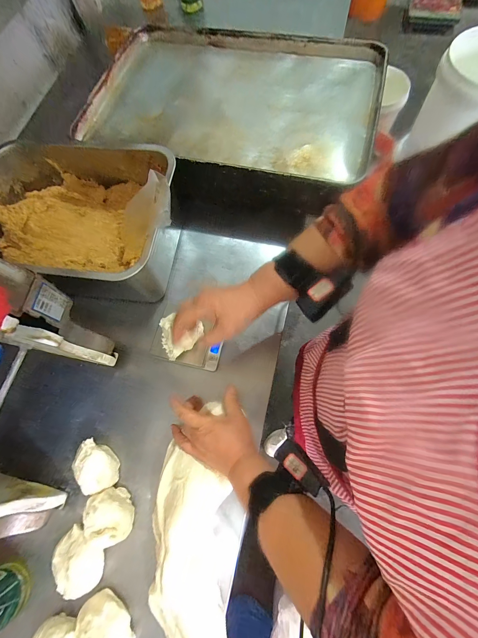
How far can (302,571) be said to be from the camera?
0.891 ft

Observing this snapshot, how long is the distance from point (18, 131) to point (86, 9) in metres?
0.548

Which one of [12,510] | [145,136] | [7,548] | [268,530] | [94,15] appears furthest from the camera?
[94,15]

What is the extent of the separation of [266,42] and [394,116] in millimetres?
1159

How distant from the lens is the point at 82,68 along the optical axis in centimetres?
89.0

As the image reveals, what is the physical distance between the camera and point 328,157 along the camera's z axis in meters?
0.532

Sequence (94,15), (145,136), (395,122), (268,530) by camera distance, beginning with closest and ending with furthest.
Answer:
1. (268,530)
2. (145,136)
3. (94,15)
4. (395,122)

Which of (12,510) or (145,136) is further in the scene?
(145,136)

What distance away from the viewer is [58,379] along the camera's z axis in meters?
0.514

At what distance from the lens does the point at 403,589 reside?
0.632ft

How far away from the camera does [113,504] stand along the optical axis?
41.3cm

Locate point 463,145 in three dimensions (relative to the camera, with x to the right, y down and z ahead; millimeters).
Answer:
(185, -143, 230)

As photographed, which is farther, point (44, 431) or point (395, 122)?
point (395, 122)

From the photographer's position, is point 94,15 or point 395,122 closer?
point 94,15

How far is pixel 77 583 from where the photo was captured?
393 millimetres

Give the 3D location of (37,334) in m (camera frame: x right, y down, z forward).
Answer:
(-0.248, 0.020, 0.343)

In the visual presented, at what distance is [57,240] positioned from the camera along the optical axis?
513mm

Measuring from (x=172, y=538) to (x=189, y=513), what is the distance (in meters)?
0.033

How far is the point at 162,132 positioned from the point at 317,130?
319 millimetres

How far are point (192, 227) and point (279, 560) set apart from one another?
55.6 cm

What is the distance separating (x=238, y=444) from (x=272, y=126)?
60.1 cm

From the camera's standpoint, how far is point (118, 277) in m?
0.406

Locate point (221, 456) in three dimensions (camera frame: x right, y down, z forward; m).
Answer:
(-0.025, 0.196, 0.397)
